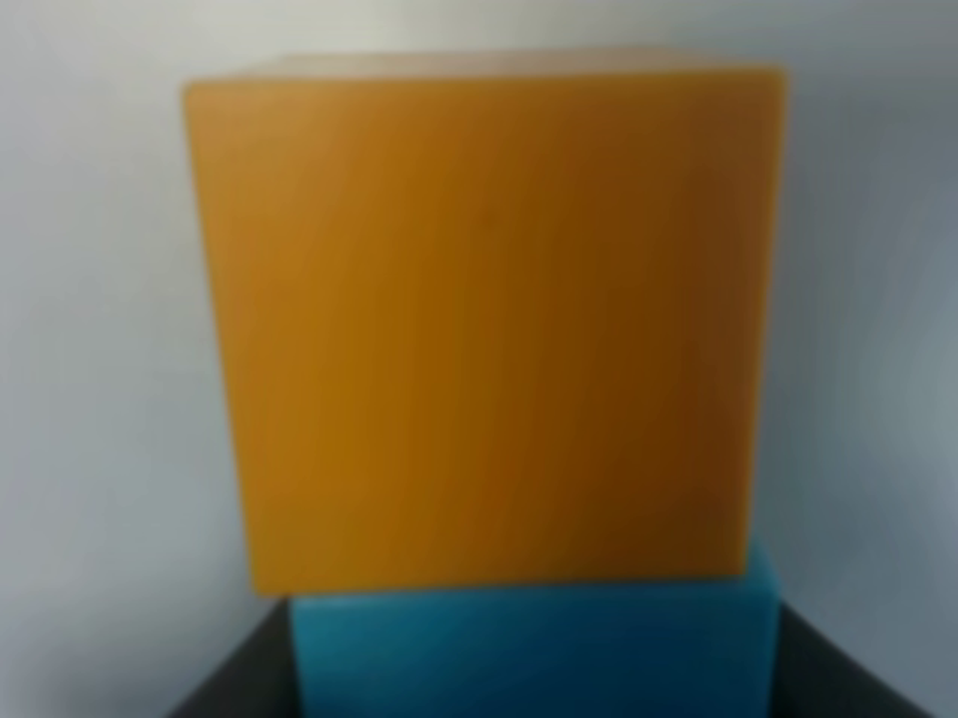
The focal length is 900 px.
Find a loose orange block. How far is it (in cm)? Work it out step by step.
Pixel: (481, 331)
Edge pixels: (219, 331), (765, 308)
Size in the image = sqrt((765 - 219)^2 + (331 - 308)^2) = 546 px
Actual size ≈ 4.4 cm
Distance from the camera = focal length * actual size / size in the image = 900 * 4.4 / 546 = 7.3 cm
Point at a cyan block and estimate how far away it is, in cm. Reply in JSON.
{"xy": [532, 651], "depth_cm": 8.5}
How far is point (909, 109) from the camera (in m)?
0.10
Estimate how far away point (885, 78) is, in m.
0.10
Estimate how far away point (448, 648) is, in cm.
8.5
